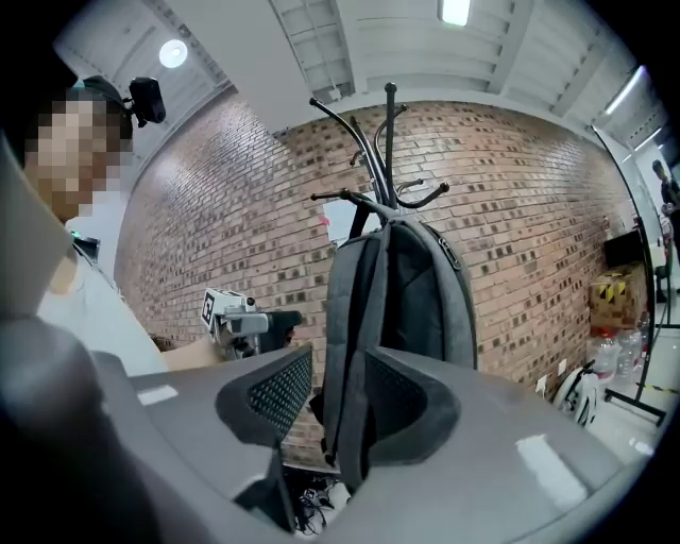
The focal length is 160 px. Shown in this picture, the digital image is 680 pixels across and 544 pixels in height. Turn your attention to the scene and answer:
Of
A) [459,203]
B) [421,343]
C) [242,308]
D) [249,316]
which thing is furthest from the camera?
[459,203]

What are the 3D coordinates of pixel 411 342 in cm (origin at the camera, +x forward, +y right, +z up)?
(15.1, 7.4, -7.4)

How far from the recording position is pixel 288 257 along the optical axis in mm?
819

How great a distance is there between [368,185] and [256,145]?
1038mm

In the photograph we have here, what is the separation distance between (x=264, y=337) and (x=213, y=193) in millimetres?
1441

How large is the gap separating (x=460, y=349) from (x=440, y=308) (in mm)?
43

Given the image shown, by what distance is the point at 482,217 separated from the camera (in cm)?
64.0

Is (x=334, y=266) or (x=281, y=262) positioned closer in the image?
(x=334, y=266)

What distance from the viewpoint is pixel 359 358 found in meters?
0.19

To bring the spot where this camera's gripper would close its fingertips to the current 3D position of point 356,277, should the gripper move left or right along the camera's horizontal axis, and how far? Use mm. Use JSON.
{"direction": "right", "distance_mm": 33}

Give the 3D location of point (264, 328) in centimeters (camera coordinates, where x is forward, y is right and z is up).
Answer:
(21.8, -11.3, -8.6)

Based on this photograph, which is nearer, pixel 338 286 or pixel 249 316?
pixel 249 316

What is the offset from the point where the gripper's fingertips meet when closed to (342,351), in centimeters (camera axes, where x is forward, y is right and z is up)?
(11.2, 1.1, -6.3)

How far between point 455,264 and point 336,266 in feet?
0.65

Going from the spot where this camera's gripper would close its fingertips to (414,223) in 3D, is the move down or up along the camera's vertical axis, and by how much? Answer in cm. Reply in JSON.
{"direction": "up", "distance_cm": 11.0}

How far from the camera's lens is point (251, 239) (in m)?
0.89

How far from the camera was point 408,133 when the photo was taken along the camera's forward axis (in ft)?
2.54

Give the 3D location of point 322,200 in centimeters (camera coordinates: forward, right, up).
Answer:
(82.4, -9.5, 38.3)

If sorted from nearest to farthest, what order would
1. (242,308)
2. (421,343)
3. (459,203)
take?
(421,343)
(242,308)
(459,203)

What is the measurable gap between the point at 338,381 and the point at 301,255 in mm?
675

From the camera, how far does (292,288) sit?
79.3 cm

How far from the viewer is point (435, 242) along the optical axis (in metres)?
0.16

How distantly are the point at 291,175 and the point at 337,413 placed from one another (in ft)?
3.63

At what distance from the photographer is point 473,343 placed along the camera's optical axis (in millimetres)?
123

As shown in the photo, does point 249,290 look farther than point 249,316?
Yes

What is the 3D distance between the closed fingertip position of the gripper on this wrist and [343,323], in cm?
13.1

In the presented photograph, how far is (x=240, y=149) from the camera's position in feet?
3.50
